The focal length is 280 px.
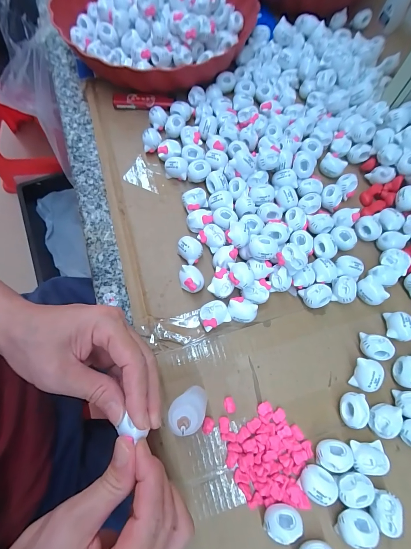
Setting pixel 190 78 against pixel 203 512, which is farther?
pixel 190 78

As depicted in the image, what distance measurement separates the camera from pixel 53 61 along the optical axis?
1.244 feet

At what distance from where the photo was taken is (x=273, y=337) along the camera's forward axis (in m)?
0.251

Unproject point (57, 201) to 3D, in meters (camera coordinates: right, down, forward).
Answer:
(-0.540, -0.264, 1.014)

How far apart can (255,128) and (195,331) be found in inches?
9.13

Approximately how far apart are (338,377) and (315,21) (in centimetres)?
43.1

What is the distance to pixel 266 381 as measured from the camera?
23.9cm

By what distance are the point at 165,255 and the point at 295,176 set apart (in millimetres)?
162

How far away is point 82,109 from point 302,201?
0.952ft

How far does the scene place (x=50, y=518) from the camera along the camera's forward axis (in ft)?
0.510

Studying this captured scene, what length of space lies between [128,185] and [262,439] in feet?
0.902

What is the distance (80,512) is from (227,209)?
0.250 meters

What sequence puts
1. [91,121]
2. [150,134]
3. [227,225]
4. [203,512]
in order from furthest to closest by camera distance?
[91,121] → [150,134] → [227,225] → [203,512]

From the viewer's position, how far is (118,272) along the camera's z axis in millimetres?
278

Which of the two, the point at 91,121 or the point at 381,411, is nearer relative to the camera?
the point at 381,411

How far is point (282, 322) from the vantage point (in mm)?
257

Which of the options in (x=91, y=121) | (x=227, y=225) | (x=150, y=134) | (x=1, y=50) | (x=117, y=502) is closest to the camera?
(x=117, y=502)

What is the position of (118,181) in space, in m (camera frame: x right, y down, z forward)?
(-0.096, -0.102, 0.305)

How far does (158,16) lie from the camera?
1.022 ft

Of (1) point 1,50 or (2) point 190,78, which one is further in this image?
(1) point 1,50

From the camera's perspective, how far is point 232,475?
215 mm

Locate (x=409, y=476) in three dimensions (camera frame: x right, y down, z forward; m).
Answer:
(0.160, 0.158, 0.218)

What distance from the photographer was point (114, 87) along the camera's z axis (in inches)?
13.41
